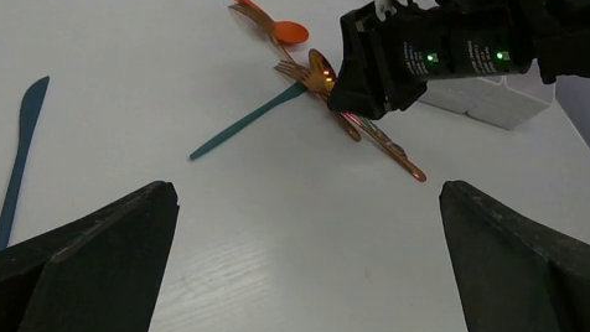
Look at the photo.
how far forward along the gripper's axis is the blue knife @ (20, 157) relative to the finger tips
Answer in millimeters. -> 133 mm
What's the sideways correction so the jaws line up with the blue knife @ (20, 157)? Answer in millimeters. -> 224 mm to the left
